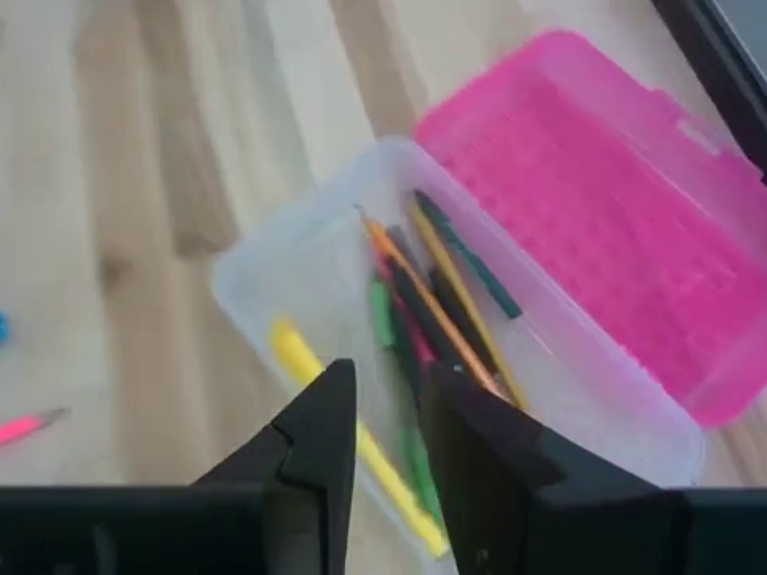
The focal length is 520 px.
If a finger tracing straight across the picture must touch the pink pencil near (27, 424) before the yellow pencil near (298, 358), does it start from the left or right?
left
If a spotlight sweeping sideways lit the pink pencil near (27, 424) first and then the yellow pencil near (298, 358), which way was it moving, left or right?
right
